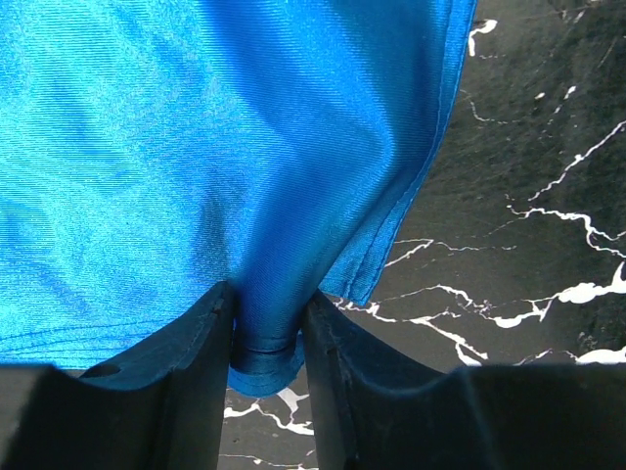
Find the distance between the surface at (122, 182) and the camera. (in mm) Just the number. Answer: 129
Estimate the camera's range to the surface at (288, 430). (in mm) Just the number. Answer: 179
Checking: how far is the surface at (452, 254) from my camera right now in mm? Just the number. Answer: 150
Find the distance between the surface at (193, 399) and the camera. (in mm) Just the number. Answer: 75
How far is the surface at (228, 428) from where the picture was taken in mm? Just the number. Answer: 177
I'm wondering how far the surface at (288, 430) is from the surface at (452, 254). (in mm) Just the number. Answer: 101
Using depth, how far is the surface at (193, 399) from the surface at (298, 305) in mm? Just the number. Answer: 66
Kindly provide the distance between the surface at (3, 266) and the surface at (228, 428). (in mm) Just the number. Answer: 109
